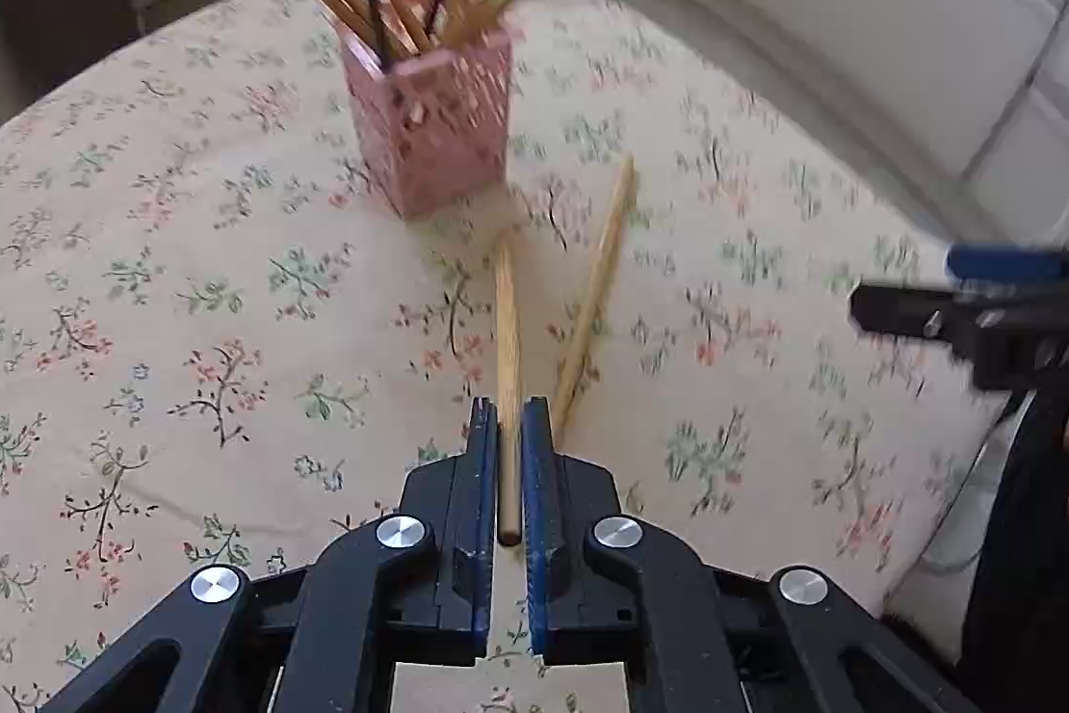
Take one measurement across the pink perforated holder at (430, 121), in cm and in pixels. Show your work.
True size ~ 8.4 cm
Edge pixels: (352, 118), (506, 125)
Size in pixels = sqrt((506 - 352)**2 + (125 - 118)**2) = 154 px
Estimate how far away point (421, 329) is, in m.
0.279
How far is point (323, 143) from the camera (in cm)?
35.6
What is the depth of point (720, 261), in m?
0.312
